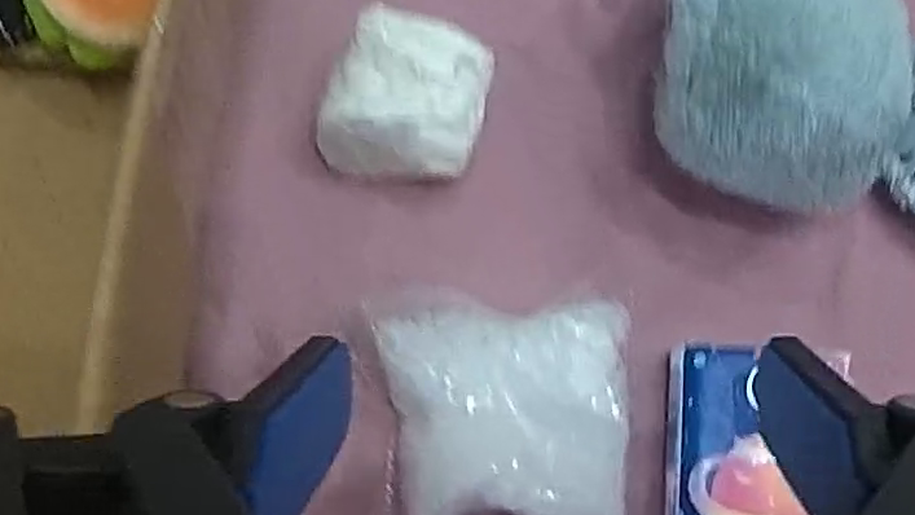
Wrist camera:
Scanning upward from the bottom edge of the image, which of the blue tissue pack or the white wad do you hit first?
the blue tissue pack
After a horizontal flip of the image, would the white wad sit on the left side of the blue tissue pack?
no
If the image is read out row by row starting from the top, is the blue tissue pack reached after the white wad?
yes
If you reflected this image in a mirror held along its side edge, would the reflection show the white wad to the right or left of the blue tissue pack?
right
